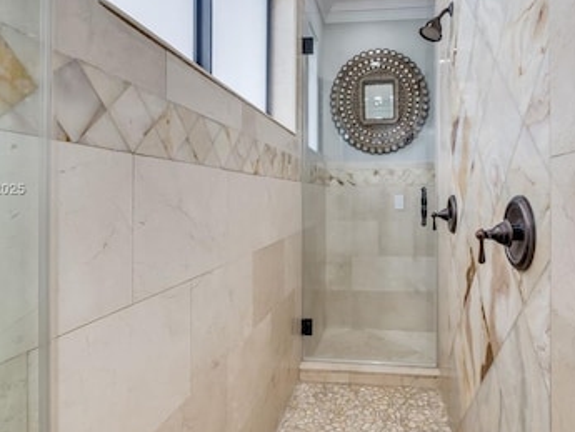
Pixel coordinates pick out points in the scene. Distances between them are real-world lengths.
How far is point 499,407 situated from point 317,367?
1.30m

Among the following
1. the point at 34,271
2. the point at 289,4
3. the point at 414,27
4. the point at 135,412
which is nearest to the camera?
the point at 34,271

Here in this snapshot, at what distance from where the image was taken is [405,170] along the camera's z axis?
2668 mm

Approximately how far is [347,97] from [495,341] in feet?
6.83

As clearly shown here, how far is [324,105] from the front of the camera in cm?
273

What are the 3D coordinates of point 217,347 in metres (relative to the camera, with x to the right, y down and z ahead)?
(-0.18, 0.37, 1.20)

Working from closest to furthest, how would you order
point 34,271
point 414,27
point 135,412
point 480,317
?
1. point 34,271
2. point 135,412
3. point 480,317
4. point 414,27

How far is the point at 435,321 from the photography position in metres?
2.26

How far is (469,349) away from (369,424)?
727mm

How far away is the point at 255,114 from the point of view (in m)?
1.48

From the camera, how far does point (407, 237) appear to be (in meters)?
2.65

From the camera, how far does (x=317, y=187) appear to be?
2.58 metres

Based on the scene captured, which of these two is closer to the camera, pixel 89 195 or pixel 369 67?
pixel 89 195

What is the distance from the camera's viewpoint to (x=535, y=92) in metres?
0.74

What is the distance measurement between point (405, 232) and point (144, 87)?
2172 millimetres

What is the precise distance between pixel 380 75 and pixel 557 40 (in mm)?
2149

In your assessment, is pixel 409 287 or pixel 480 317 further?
pixel 409 287

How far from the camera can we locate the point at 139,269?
0.83 metres

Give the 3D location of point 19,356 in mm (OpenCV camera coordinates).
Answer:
(-353, 186, 615)

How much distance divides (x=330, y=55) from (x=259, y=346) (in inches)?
82.4

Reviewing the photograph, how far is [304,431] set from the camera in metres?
1.82

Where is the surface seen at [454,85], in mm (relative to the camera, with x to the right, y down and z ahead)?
(737, -568, 1584)

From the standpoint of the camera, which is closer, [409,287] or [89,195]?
[89,195]
